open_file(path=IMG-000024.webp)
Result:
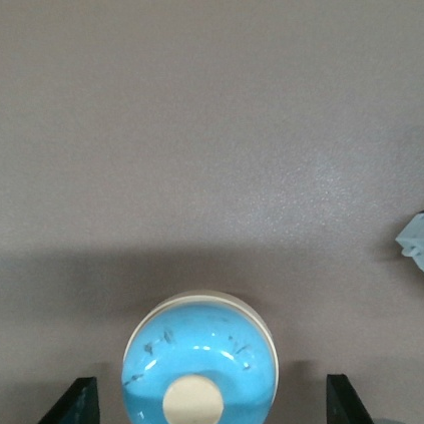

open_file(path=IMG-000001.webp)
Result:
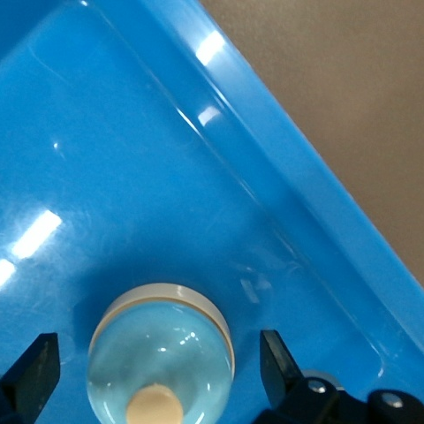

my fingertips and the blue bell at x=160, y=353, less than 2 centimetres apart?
No
